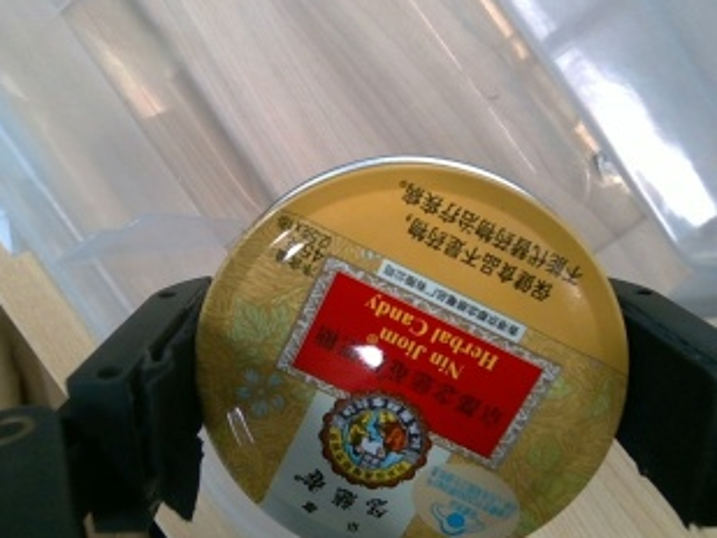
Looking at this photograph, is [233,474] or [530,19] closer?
[233,474]

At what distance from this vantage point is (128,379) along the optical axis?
0.203 ft

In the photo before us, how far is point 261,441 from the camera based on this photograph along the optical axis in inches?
2.96

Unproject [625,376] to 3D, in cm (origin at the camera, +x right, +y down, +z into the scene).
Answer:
(3.8, 1.5, 7.1)

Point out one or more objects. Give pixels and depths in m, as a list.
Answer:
- round emblem (372, 437): 0.074 m
- round gold candy tin (407, 362): 0.071 m

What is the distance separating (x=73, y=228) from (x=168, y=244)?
4.4 cm

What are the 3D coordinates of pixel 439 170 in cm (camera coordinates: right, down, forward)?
(1.1, -1.3, 6.7)

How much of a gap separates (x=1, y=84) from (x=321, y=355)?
0.230m

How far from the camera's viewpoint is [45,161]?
218 mm

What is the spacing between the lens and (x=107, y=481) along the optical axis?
0.064 m

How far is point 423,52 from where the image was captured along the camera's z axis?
0.202 meters

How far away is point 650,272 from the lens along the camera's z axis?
202mm

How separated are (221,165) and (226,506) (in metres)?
0.149

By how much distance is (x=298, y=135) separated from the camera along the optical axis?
0.683 ft

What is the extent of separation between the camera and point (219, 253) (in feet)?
0.703

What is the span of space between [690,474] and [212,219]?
0.617ft

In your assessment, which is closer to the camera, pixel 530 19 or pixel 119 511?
pixel 119 511
